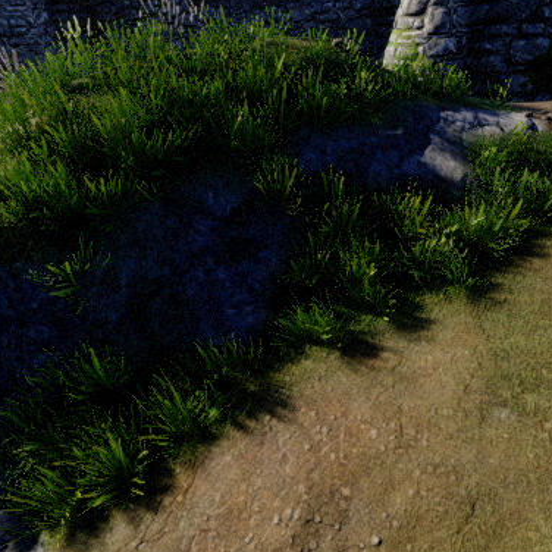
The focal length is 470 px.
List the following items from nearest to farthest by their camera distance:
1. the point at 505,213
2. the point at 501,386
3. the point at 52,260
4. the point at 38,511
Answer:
1. the point at 501,386
2. the point at 38,511
3. the point at 52,260
4. the point at 505,213

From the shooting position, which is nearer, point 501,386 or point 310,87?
point 501,386

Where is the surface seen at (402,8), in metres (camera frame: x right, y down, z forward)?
(3.72, -7.81, 13.26)

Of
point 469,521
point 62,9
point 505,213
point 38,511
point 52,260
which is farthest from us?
point 62,9

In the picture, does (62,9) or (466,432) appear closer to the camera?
(466,432)

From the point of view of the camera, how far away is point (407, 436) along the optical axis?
490cm

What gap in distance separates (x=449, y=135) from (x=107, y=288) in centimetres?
637

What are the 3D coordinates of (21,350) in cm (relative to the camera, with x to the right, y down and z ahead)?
(-321, 93, 618)

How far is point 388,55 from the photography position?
46.0 feet

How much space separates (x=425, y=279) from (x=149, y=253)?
392 centimetres

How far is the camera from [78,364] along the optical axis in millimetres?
5646

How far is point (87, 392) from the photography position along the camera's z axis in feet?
20.3

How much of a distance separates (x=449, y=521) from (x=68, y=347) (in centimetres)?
487

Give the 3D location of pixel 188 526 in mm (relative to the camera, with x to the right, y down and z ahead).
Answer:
(-868, 2529, 4894)

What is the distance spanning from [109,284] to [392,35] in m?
12.0

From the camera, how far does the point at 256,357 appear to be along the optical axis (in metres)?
5.99

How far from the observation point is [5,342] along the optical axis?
20.1 feet

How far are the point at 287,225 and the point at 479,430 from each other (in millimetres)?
3883

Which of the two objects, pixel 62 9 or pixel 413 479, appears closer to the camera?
pixel 413 479

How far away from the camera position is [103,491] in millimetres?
5223

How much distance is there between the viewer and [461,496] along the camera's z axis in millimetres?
4366

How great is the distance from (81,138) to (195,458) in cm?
450

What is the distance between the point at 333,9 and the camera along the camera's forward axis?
17.9 meters
